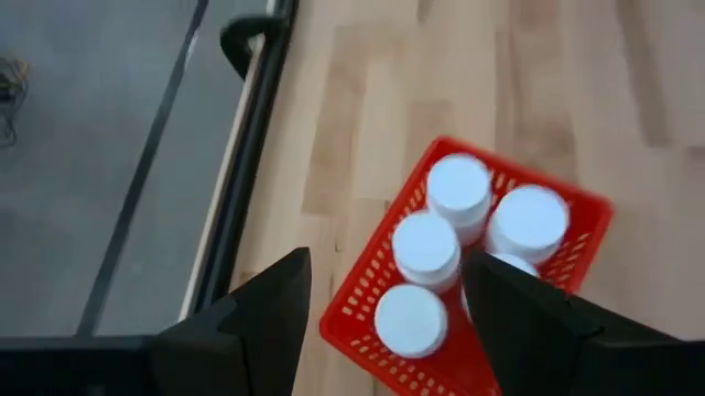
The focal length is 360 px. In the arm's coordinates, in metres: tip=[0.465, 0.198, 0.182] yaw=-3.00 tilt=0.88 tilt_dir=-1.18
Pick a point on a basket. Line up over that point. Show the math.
Basket: at (364, 288)
Going straight down, the gripper lands at: (424, 317)
Offset right in the image: about -0.039 m
Offset up in the image: about 0.024 m
Image right, in the arm's axes = (cos(yaw), sin(yaw)) = (cos(-3.00), sin(-3.00)) = (-0.990, -0.141)
Image up, in the arm's axes = (-sin(yaw), cos(yaw)) = (0.141, -0.990)
Move = offset right * image right + offset up * image up = -0.039 * (-0.990, -0.141) + 0.024 * (0.141, -0.990) = (0.042, -0.018) m
Goal = tip + move = (0.465, 0.198) + (0.042, -0.018) = (0.507, 0.180) m
Length of the move = sqrt(0.042^2 + (-0.018)^2) = 0.046 m
Already lined up (within 0.02 m)? 0.046 >= 0.02, so no
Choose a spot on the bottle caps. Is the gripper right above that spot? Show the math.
Bottle caps: at (425, 244)
Going straight down, the gripper lands at: (424, 317)
Offset right in the image: about 0.005 m
Offset up in the image: about 0.039 m
Image right, in the arm's axes = (cos(yaw), sin(yaw)) = (cos(-3.00), sin(-3.00)) = (-0.990, -0.141)
Image up, in the arm's axes = (-sin(yaw), cos(yaw)) = (0.141, -0.990)
Move = offset right * image right + offset up * image up = 0.005 * (-0.990, -0.141) + 0.039 * (0.141, -0.990) = (0.001, -0.039) m
Goal = tip + move = (0.465, 0.198) + (0.001, -0.039) = (0.466, 0.159) m
Length of the move = sqrt(0.001^2 + (-0.039)^2) = 0.039 m
Lined up (within 0.02 m)? 0.039 >= 0.02, so no
